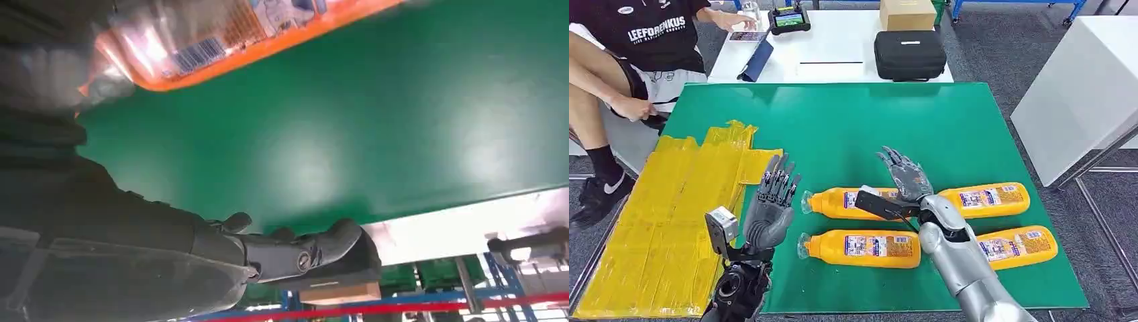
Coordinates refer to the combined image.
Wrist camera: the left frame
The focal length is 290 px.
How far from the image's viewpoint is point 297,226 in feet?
1.922

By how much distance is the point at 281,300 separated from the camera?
2198mm

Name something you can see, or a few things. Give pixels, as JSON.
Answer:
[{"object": "bottle", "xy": [222, 33]}]

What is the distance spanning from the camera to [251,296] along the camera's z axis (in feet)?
7.350

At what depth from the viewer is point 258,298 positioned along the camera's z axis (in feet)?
7.304

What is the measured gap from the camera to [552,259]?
75.6 centimetres
